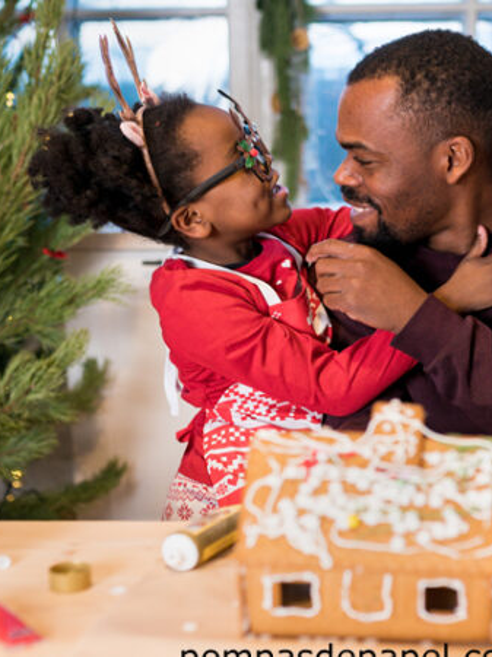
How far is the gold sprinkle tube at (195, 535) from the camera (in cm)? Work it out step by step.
Edge pixels: (161, 558), (240, 517)
Real size ≈ 9.5 cm
Size in pixels = √((240 - 161)² + (558 - 517)²) = 89 px
Focal length ≈ 880 px
Depth = focal length · real size / size in pixels = 880 · 9.5 / 89 = 93.9 cm
